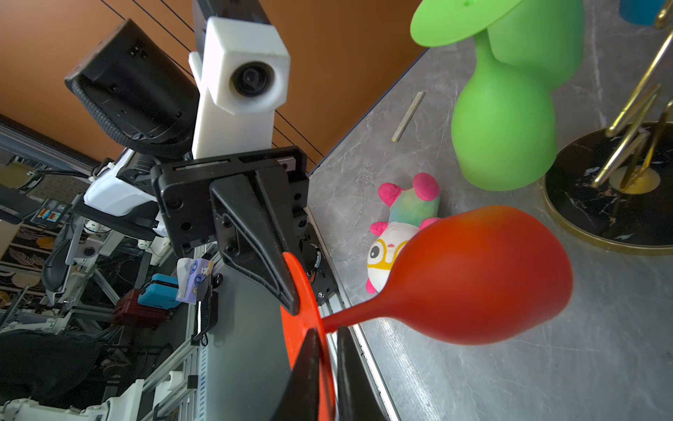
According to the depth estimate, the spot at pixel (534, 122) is 187 mm from the camera.
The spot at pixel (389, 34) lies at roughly 625 mm from the camera.
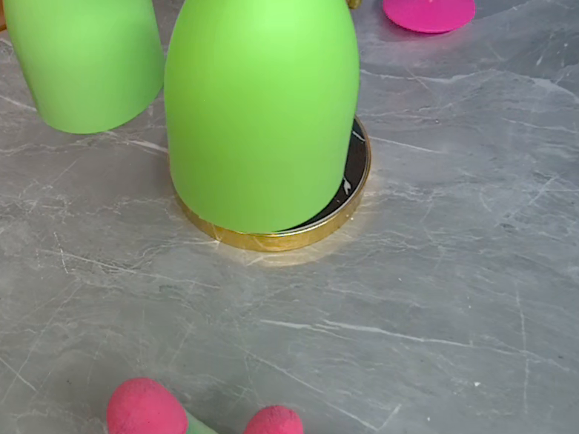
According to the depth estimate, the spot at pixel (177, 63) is 188 mm from the camera.
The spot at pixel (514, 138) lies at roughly 461 mm from the camera.
